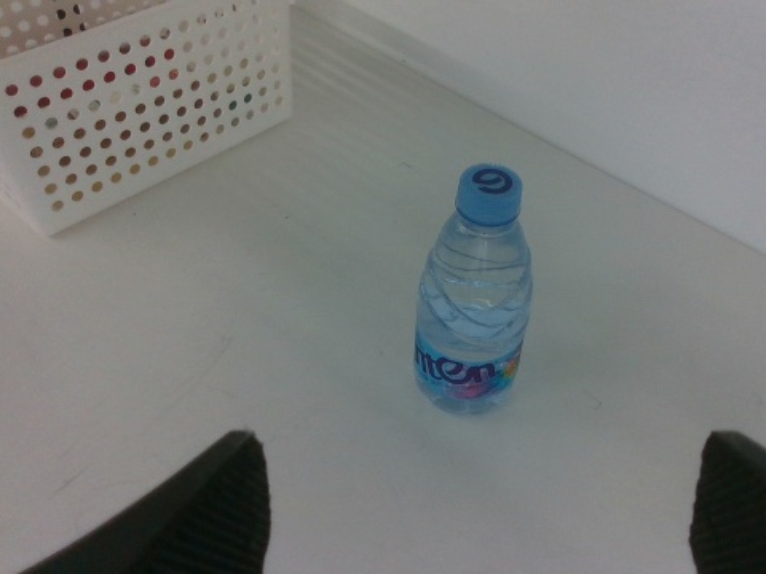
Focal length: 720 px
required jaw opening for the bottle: 6 centimeters
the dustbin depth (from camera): 49 centimeters
